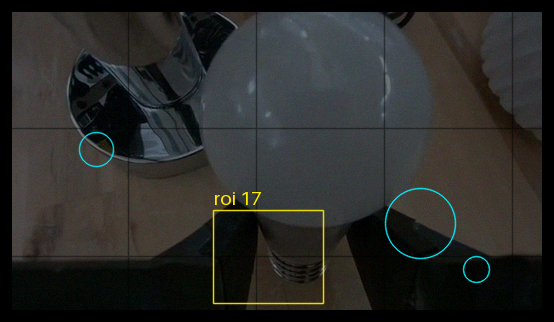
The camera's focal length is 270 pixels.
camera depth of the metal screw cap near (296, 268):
10 cm.
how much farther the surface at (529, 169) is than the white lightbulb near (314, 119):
8 cm.
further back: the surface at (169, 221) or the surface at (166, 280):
The surface at (169, 221).
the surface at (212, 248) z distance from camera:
6 cm.
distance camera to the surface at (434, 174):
14 cm.
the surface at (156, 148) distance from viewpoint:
13 cm.
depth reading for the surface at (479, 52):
17 cm.
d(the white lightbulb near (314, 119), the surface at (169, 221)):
11 cm.
